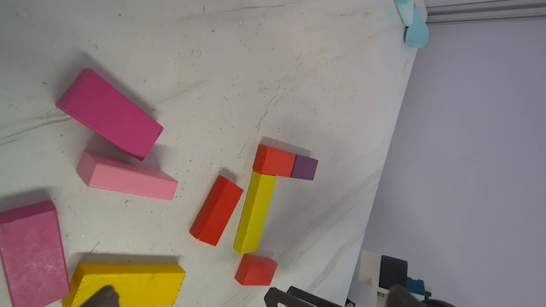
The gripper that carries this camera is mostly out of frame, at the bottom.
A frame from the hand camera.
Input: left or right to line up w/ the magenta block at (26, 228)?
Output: Left, judging by the image.
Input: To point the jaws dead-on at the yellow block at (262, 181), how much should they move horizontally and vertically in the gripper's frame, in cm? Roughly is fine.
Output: Shift 1 centimeter to the right and 8 centimeters down.
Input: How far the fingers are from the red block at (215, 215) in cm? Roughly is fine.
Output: I'd put it at 17 centimeters.
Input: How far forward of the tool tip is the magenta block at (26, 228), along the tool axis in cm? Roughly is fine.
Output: 6 centimeters or so.
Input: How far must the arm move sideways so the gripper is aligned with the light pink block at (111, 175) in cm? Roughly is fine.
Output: 9 centimeters to the left, roughly.
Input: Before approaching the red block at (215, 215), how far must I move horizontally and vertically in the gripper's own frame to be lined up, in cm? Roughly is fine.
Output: The in-plane displacement from the gripper axis to the red block at (215, 215) amounts to 4 centimeters to the left and 8 centimeters down.
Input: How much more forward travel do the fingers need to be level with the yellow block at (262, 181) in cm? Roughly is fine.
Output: 19 centimeters more.
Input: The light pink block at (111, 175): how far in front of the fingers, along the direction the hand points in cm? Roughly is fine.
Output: Estimated 8 centimeters.
